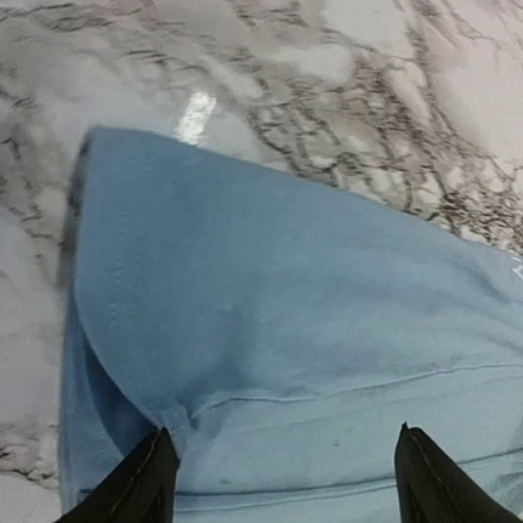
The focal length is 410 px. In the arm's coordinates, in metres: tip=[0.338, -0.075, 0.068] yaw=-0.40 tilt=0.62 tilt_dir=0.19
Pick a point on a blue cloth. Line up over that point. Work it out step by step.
Blue cloth: at (276, 317)
Spot straight below the gripper: (206, 373)
Error right in the picture ≈ 0.030 m
Error up in the picture ≈ 0.017 m
Picture right, in the arm's axes = (cos(yaw), sin(yaw)) = (cos(-0.40), sin(-0.40)) = (0.921, -0.389)
Picture up, in the arm's axes = (-sin(yaw), cos(yaw)) = (0.389, 0.921)
Move = error right · picture right + error up · picture up = 0.030 · (0.921, -0.389) + 0.017 · (0.389, 0.921) = (0.034, 0.004) m
Goal = tip + move = (0.338, -0.075) + (0.034, 0.004) = (0.372, -0.071) m
Length of the move = √(0.034² + 0.004²) = 0.034 m
Lined up before moving (within 0.02 m)? 0.034 ≥ 0.02, so no
